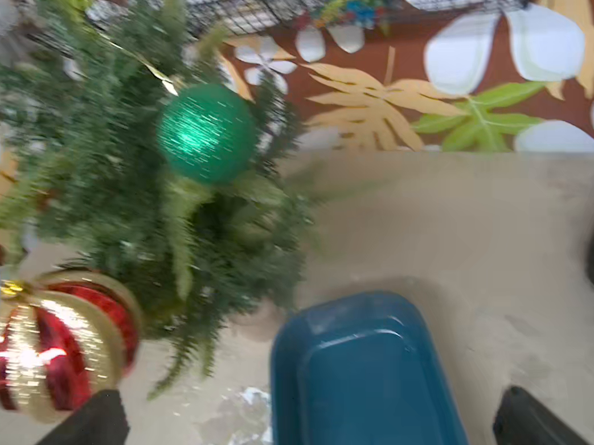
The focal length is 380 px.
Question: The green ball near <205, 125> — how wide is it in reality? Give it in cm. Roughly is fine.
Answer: 6 cm

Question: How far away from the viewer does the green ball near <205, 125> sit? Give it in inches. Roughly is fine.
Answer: 8 in

